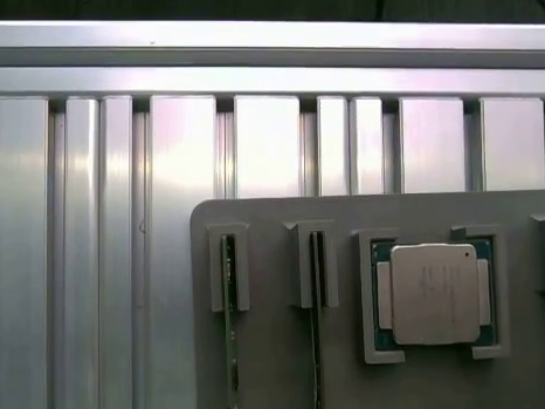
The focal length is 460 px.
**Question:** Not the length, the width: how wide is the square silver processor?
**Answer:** 3.8cm

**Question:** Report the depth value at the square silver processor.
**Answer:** 19.6cm

